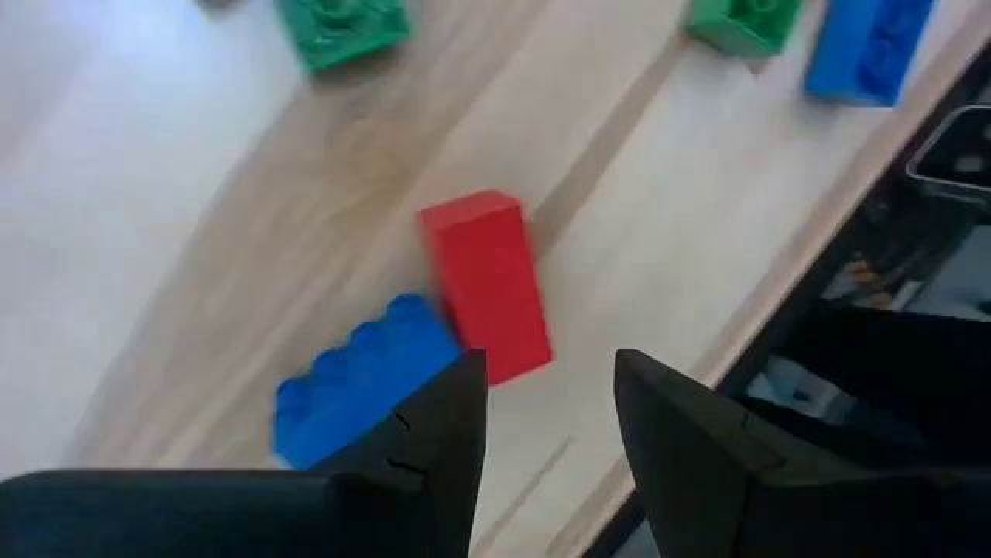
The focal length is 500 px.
Operator: Counting everything to the gripper's left as seen by the camera, is the blue block at x=361, y=380 one of the things counted?
Robot: yes
Operator: In a y-up frame laid over the photo, is the y component of the offset vector from the blue block at x=361, y=380 toward the red block at x=488, y=282 negative or positive?
Robot: positive
